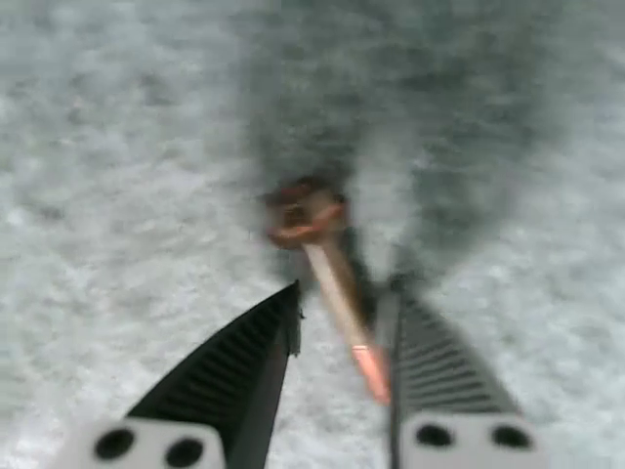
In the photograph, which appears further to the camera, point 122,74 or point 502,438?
point 122,74

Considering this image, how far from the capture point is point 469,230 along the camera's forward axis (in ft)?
0.34

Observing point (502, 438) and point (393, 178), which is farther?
point (393, 178)

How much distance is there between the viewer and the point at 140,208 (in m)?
0.11

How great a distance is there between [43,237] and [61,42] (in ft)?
0.16

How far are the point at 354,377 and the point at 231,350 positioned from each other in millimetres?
41

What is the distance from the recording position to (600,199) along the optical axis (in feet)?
0.32

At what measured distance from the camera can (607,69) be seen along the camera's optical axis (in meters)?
0.08

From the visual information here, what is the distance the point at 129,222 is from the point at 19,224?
0.098ft

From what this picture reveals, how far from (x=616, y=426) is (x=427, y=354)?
7.3 cm

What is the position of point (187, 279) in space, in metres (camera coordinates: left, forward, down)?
(0.033, 0.116, 0.012)

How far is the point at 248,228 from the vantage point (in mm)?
107

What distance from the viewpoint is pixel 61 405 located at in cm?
14.3

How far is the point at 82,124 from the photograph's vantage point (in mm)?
100

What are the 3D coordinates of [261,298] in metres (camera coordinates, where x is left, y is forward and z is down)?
(0.014, 0.117, 0.017)

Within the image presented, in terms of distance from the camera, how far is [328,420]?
0.13 meters

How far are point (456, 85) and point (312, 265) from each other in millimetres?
50

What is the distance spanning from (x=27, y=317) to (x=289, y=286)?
78 millimetres

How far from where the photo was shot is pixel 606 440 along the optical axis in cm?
12.7

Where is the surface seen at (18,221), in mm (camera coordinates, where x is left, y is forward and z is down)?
(75, 113, -4)
